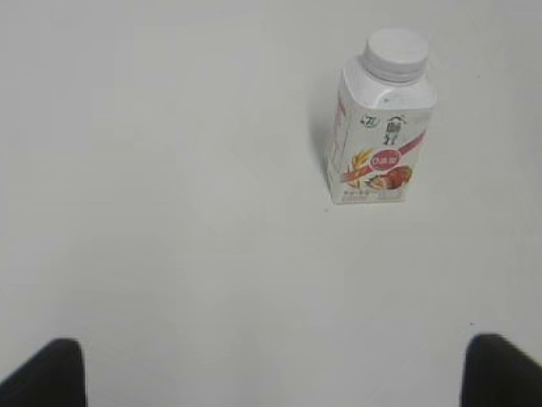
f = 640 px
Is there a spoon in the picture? No, there isn't.
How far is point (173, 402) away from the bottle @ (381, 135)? Roughly 18.9 cm.
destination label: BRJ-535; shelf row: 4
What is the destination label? BRJ-535
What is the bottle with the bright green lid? The bottle's lid is white, not green, and it looks like a drink bottle with fruit pictured on it.
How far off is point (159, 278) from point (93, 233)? Roughly 5.6 cm.
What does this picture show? A small white drink bottle with red fruit on its label is on a plain pale surface, with two dark gripper tips at the bottom corners.
